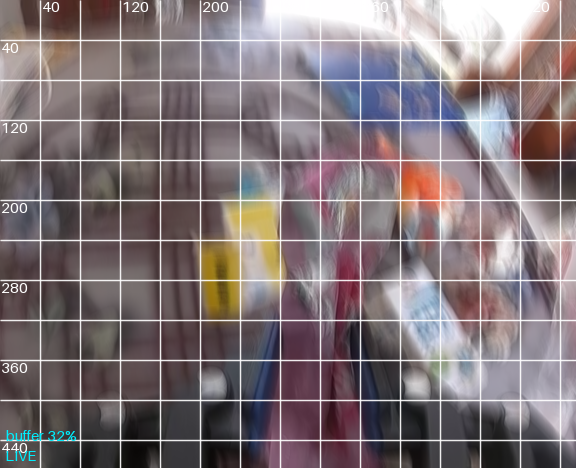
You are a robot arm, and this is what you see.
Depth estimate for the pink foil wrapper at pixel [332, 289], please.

9.3 cm

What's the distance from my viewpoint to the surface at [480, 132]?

194.2 cm

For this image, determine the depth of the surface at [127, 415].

6.4 cm

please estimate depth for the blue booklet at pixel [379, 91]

45.7 cm

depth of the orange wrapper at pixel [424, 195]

29.4 cm

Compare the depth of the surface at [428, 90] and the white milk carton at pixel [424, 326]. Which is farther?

The surface at [428, 90]

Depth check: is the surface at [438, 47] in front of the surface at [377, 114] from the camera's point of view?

No

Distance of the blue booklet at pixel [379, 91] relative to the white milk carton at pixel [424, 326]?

36.8 cm

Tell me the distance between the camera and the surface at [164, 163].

30.3 cm

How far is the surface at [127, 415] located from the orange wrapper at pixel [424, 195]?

29.4 cm

